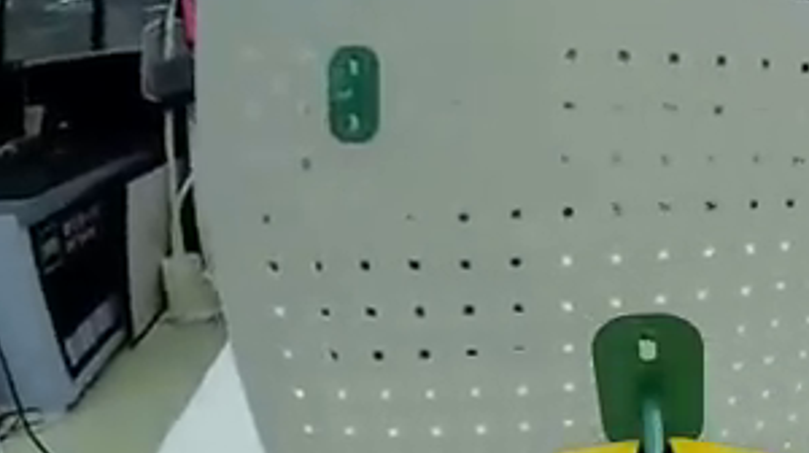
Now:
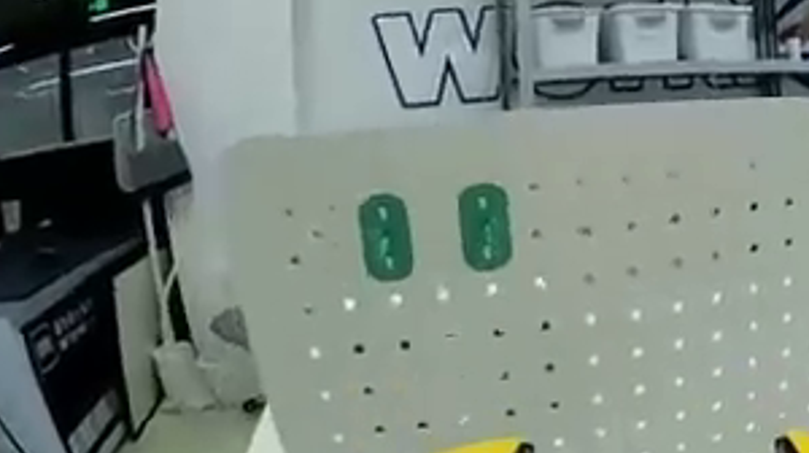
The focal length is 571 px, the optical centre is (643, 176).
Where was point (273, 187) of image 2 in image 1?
[247, 34]
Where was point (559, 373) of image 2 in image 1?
[526, 270]
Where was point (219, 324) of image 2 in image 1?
hidden
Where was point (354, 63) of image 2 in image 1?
out of view
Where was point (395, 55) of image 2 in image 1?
out of view
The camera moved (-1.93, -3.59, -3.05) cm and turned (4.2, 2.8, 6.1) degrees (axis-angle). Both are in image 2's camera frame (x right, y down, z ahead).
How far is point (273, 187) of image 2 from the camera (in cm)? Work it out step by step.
In image 1: (247, 34)
Lens distortion: too large to triangulate
Depth by eye: about 24.0 cm
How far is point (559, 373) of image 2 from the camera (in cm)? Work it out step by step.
In image 1: (526, 270)
Lens distortion: too large to triangulate
Depth by eye: about 30.4 cm
